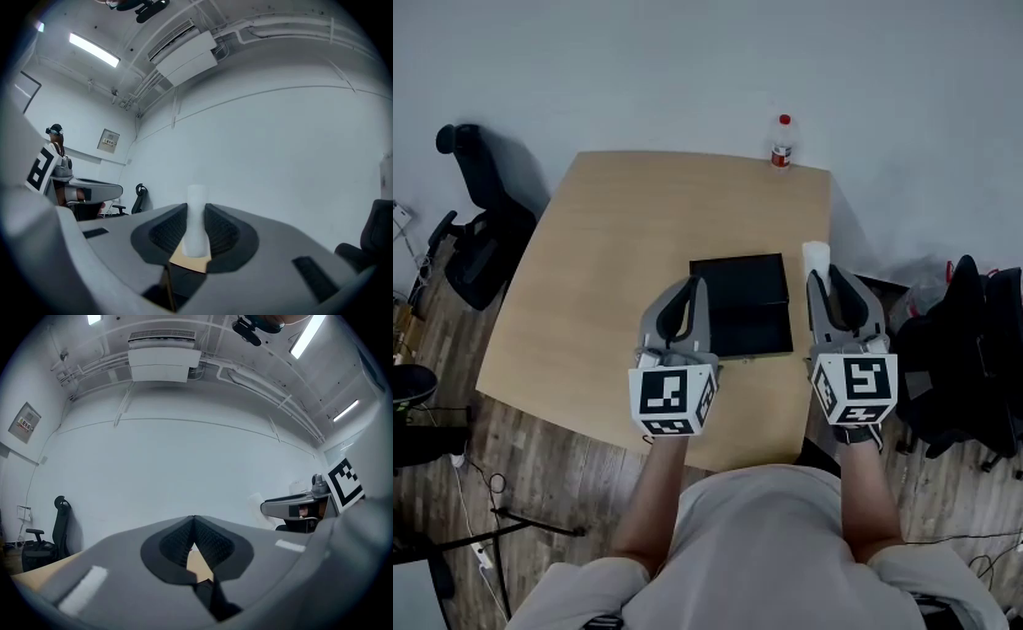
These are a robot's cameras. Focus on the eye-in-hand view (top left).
Prompt: What's the camera-distance offset of point (159, 92) beyond point (211, 130)?
Response: about 93.8cm

Prompt: what is distance of point (166, 148) to the camera
Response: about 133.0cm

Prompt: Tell me which of point (173, 203) and point (203, 81) sits nearer to the lens.
Response: point (173, 203)

Prompt: Of point (272, 144) and point (157, 196), is the latter farther from the camera? Yes or no?
Response: yes

